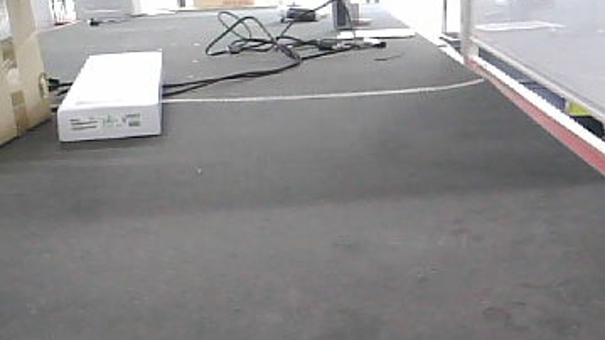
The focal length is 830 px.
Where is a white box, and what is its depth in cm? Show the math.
Position in the image: (113, 96)
Opposite edges: (66, 99), (160, 93)
Size in pixels = sqrt((160 - 66)^2 + (99 - 93)^2) = 94 px
Real size: about 14.0 cm
Distance from the camera = focal length * real size / size in pixels = 830 * 14.0 / 94 = 123.6 cm
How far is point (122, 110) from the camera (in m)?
1.207
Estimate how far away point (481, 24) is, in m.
1.847
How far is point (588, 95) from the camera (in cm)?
114.5
